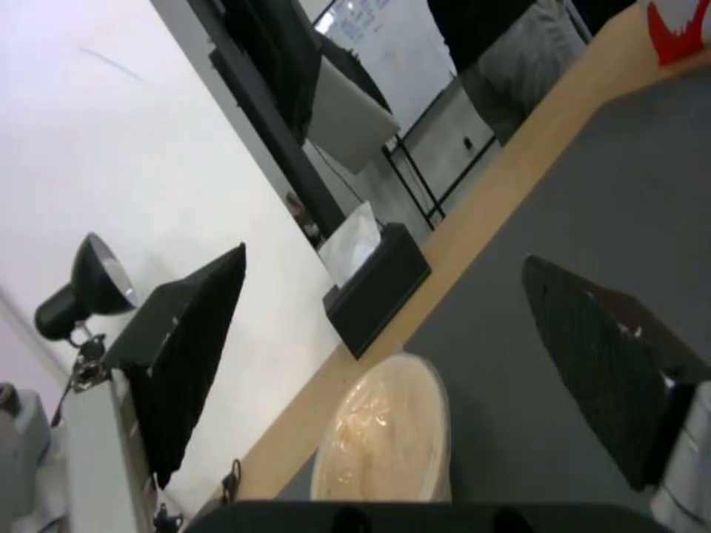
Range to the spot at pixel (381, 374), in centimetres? 41.7 cm
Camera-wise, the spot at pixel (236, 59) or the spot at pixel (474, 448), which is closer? the spot at pixel (474, 448)
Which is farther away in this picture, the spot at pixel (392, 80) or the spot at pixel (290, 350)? the spot at pixel (392, 80)
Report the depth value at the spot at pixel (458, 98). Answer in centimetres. 304.1 cm
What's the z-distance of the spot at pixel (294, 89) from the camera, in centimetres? 86.1 cm
